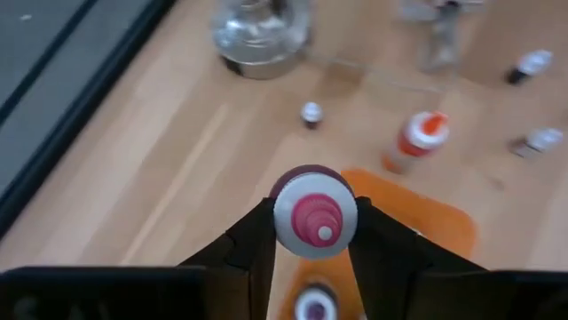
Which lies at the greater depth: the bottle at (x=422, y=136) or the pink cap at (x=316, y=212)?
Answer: bottle
